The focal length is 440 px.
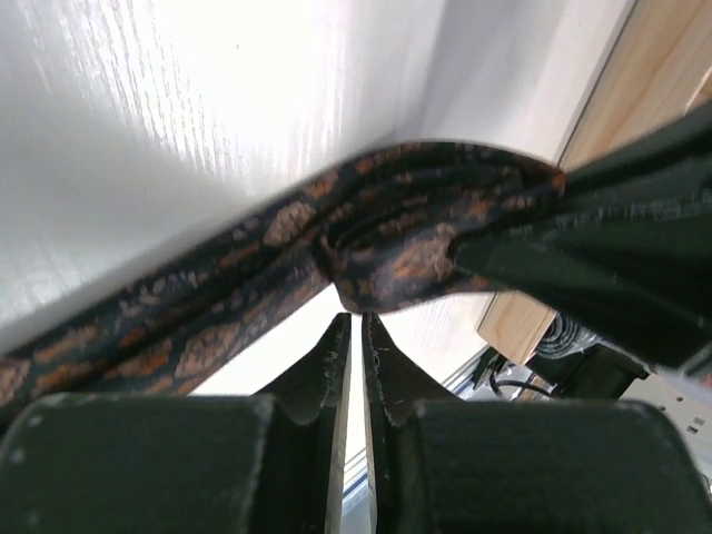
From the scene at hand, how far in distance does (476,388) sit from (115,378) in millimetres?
481

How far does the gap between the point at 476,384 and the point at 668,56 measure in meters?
0.378

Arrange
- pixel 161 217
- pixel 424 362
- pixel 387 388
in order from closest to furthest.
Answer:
pixel 387 388
pixel 161 217
pixel 424 362

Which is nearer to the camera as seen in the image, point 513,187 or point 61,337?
point 61,337

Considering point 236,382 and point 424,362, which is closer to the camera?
point 236,382

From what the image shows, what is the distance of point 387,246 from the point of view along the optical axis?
0.132 m

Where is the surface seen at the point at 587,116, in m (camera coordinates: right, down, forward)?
(0.145, -0.098, 0.271)

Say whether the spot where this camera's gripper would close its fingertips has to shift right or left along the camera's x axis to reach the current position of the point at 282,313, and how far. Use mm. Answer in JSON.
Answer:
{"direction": "left", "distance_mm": 24}

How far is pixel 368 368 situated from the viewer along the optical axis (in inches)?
3.80

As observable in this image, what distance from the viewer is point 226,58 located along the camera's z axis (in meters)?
0.096

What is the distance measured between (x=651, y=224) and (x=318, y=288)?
102mm

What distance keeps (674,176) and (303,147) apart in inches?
4.15

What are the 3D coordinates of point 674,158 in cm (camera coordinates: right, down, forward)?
(9.1, -3.2, 12.3)

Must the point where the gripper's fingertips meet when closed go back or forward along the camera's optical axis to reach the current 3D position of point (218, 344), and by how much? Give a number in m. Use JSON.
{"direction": "back", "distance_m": 0.024}

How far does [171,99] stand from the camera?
0.306 ft

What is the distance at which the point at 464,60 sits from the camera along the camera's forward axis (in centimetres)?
15.8

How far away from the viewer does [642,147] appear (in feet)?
0.425

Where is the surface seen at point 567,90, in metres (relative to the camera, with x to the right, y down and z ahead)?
(0.117, -0.100, 0.239)

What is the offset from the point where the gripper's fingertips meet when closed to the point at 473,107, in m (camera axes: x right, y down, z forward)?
(0.050, -0.086, 0.032)

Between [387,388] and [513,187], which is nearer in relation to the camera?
[387,388]

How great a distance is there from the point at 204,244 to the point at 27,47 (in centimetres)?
5.7

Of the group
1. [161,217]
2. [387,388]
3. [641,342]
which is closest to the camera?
[387,388]

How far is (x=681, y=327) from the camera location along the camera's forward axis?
0.120 meters

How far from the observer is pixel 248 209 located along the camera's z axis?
0.126 metres

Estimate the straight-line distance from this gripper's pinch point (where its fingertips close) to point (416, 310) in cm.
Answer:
12.5

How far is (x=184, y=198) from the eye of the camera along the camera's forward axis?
10.9 centimetres

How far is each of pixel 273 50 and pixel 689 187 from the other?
115 mm
